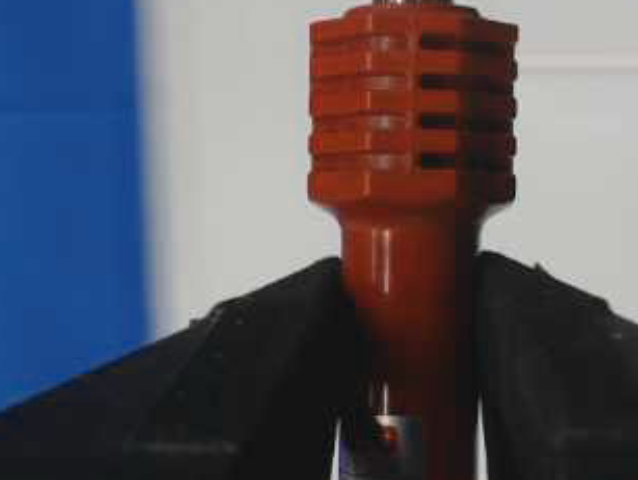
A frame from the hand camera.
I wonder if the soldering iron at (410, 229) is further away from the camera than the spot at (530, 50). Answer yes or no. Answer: no
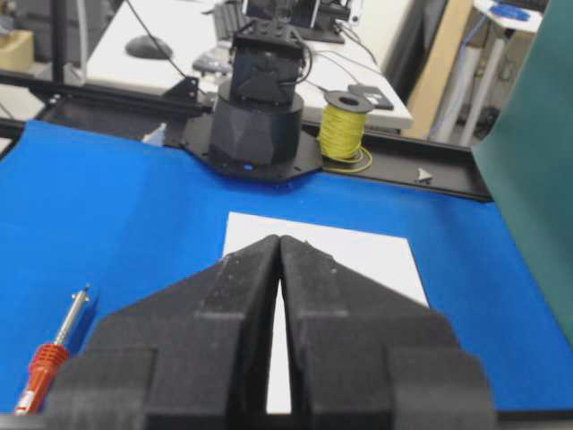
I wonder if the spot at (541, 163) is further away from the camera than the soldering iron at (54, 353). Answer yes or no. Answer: yes
